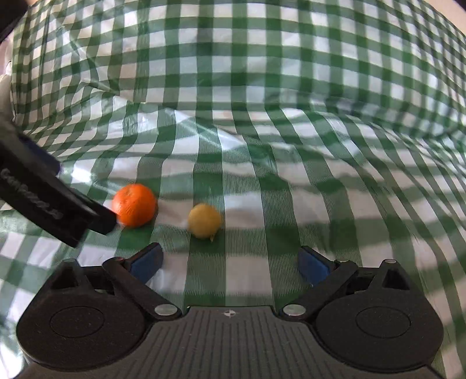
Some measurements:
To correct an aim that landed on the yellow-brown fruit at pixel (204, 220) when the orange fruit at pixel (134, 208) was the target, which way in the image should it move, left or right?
left

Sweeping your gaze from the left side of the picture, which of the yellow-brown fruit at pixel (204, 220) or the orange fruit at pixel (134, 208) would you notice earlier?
the orange fruit

